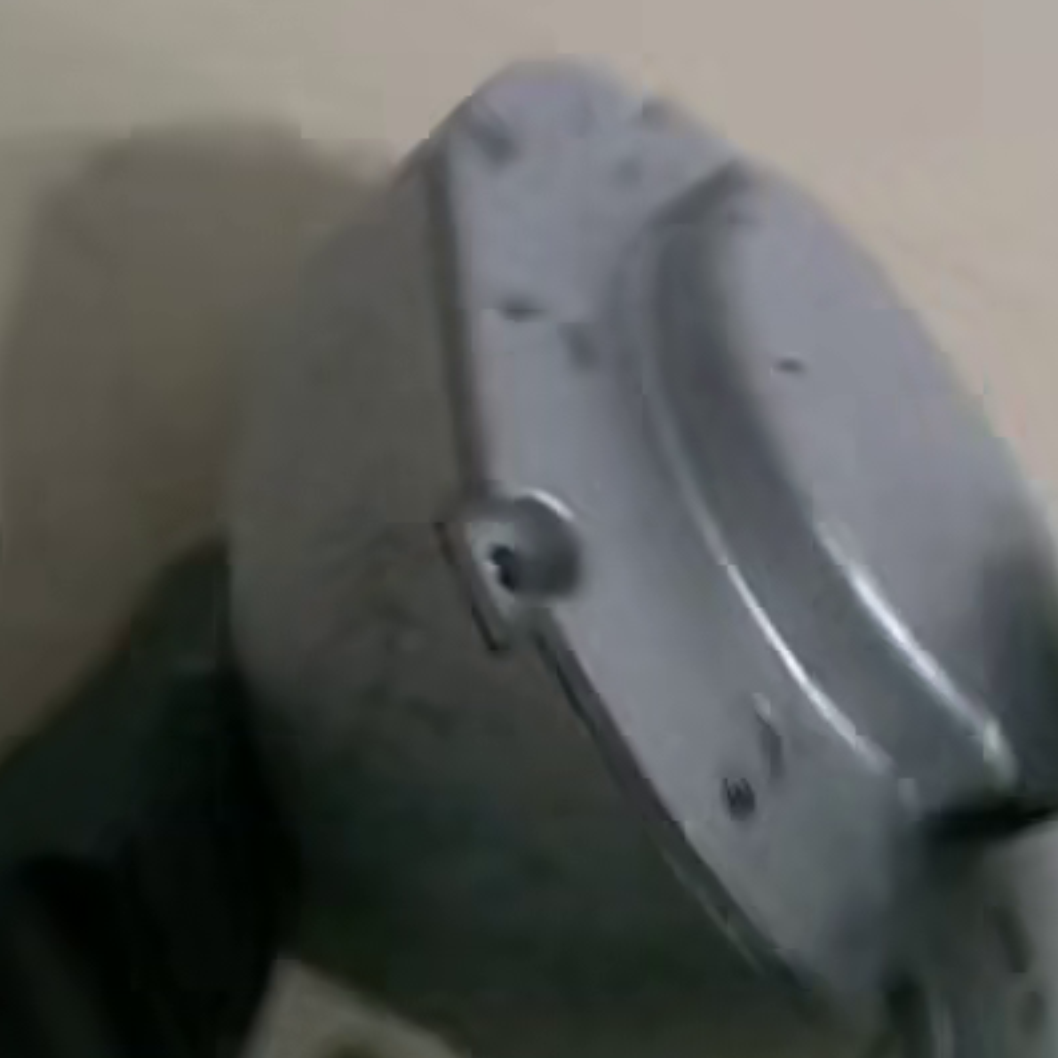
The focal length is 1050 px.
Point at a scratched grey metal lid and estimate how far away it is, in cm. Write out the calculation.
Location: (752, 515)
Opposite edges: (437, 135), (968, 809)
Apparent size = √((968 - 437)² + (809 - 135)²) = 858 px
True size ≈ 6.1 cm
Distance from the camera = focal length × true size / apparent size = 1050 × 6.1 / 858 = 7.5 cm
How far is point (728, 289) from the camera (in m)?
0.077
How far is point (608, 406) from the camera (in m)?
0.070
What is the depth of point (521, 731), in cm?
5.8
